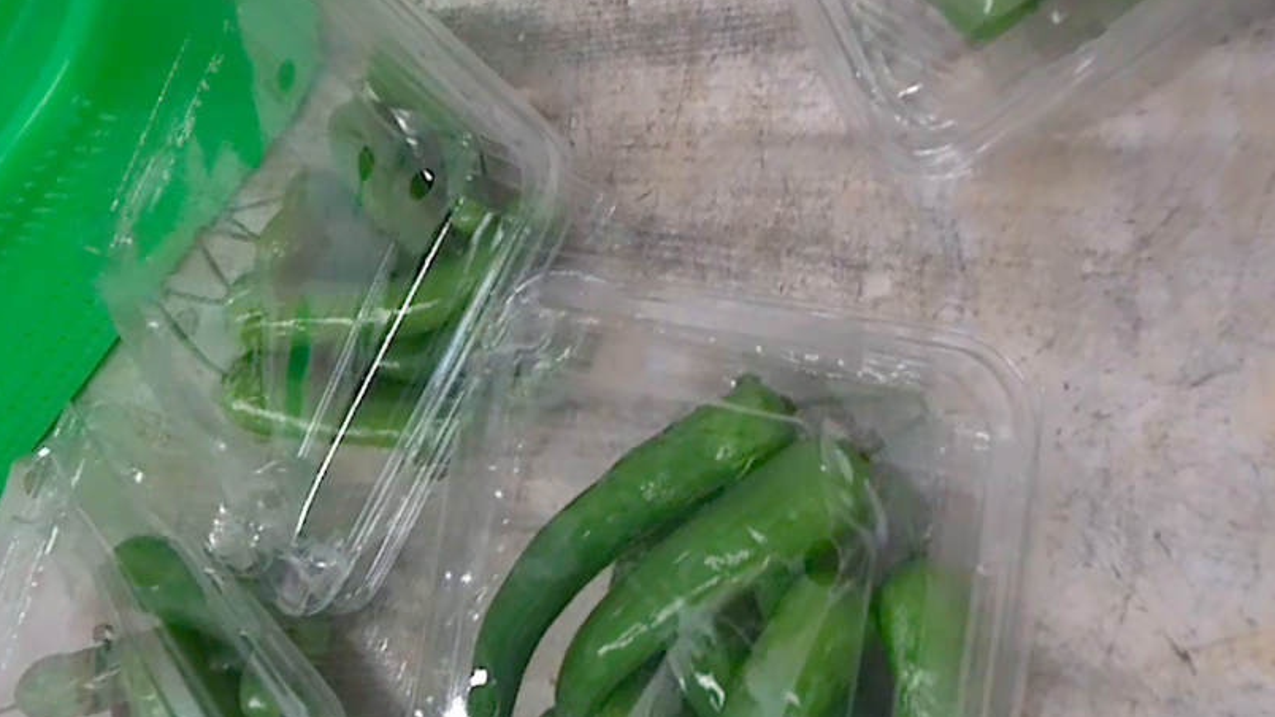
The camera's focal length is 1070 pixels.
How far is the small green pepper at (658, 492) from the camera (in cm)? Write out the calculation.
Physical size ≈ 9.5 cm
Edges: (467, 696), (763, 382)
Size in the image = √((763 - 467)² + (696 - 382)²) = 432 px
Distance from the camera = focal length · physical size / size in the image = 1070 · 9.5 / 432 = 23.5 cm
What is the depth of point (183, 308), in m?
0.335
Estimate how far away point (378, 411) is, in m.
0.281
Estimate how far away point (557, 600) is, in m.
0.243
